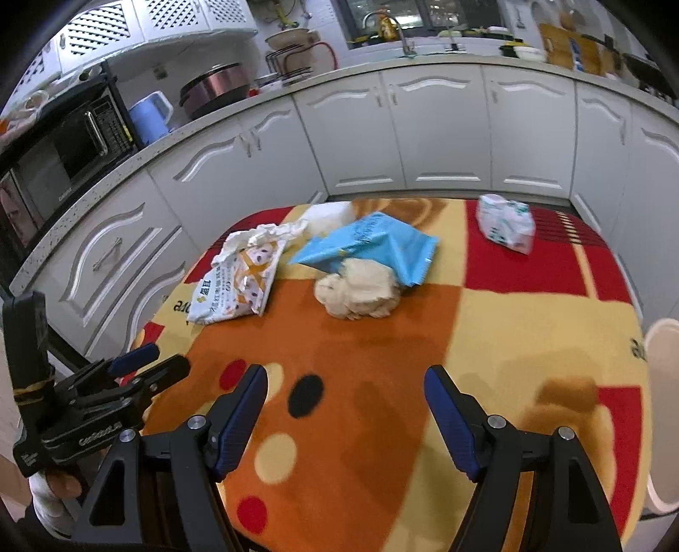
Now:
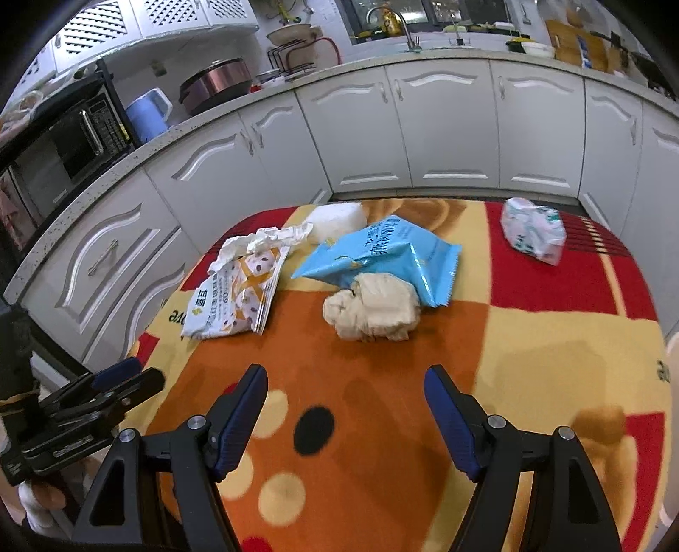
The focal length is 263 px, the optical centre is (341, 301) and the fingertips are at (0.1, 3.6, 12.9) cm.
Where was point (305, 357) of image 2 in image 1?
[299, 333]
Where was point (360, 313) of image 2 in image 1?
[346, 292]
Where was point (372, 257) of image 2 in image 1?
[358, 246]
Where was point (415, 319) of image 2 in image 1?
[394, 297]
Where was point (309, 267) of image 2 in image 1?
[304, 255]
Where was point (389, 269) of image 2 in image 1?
[372, 256]
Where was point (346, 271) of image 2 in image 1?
[335, 258]
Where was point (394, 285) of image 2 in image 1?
[376, 268]
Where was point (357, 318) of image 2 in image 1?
[344, 297]
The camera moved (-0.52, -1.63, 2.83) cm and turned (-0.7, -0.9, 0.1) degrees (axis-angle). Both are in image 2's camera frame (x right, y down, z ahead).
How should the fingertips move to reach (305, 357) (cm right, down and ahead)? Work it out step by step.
Same point in image 1: (299, 333)
Lens distortion: small
Without the rotation = (299, 333) rotated by (0.7, 0.9, -0.1) degrees = (303, 330)
Parallax in y = 330 - 357 = -27 px
Pixels from centre = 330 - 301 = 29 px
Depth = (focal length · move down - pixels from centre · move ahead) / parallax = (263 · (-1.63) - 29 · 2.83) / (-27) = (-428.69 - 82.07) / (-27) = -510.76 / (-27) = 18.9 cm
Right of the camera = (x - centre x) · depth / focal length = (305 - 341) · 18.9 / 263 = -2.6 cm
Down from the camera = (y - centre y) · depth / focal length = (357 - 301) · 18.9 / 263 = 4.0 cm
Offset = (right, down, depth) - fingertips = (-2.6, 4.0, 18.9) - (0.1, 3.6, 12.9) = (-2.7, 0.4, 6.0) cm
Between the fingers? no
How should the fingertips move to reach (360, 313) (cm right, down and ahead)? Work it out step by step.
Same point in image 1: (346, 292)
Lens distortion: small
Without the rotation = (346, 292) rotated by (0.7, 0.9, -0.1) degrees = (350, 289)
Parallax in y = 289 - 313 = -24 px
Pixels from centre = 289 - 301 = -12 px
Depth = (focal length · move down - pixels from centre · move ahead) / parallax = (263 · (-1.63) - (-12) · 2.83) / (-24) = (-428.69 - (-33.96)) / (-24) = -394.73 / (-24) = 16.4 cm
Right of the camera = (x - centre x) · depth / focal length = (360 - 341) · 16.4 / 263 = 1.2 cm
Down from the camera = (y - centre y) · depth / focal length = (313 - 301) · 16.4 / 263 = 0.7 cm
Offset = (right, down, depth) - fingertips = (1.2, 0.7, 16.4) - (0.1, 3.6, 12.9) = (1.1, -2.9, 3.5) cm
Between the fingers? no
